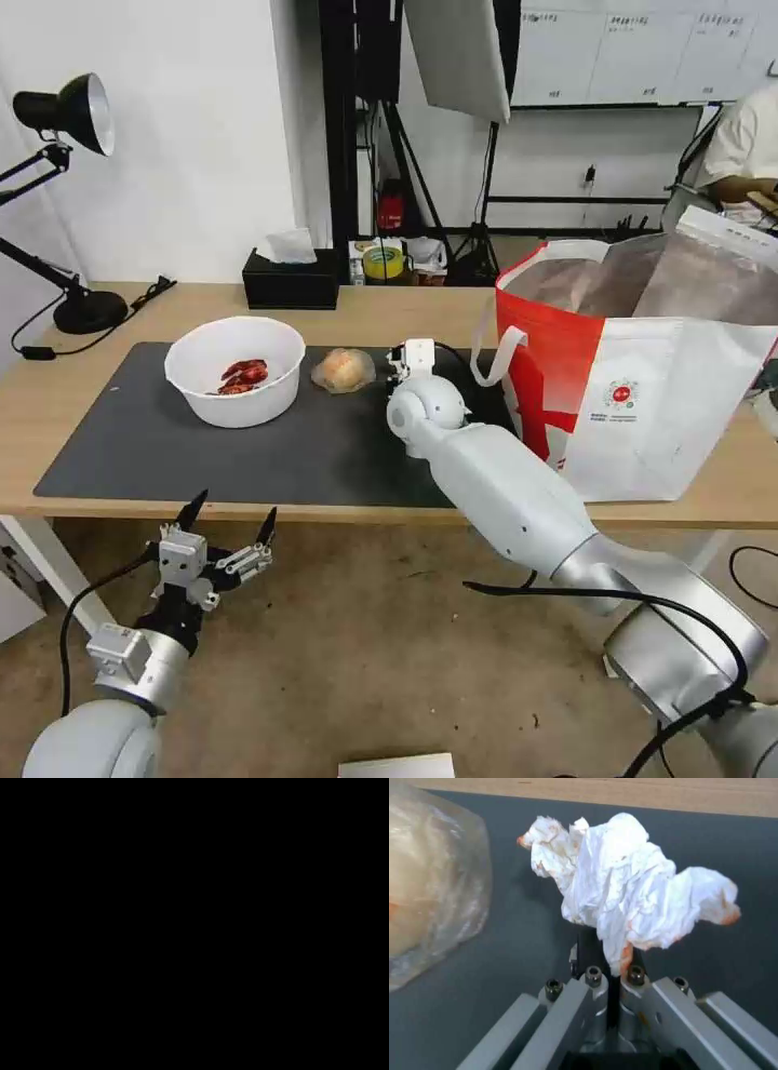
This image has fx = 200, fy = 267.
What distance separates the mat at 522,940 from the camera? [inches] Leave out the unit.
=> 4.5
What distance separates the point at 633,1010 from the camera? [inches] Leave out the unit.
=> 3.7
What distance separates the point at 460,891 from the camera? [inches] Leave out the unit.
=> 4.2
